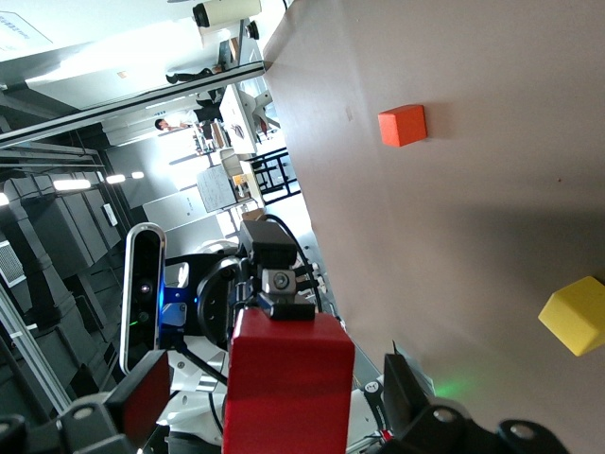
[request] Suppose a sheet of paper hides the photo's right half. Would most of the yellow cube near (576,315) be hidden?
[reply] Yes
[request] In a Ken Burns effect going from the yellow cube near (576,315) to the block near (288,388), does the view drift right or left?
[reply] Left
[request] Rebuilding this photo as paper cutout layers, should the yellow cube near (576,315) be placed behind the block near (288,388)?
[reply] Yes
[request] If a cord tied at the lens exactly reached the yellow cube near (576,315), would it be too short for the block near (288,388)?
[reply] No
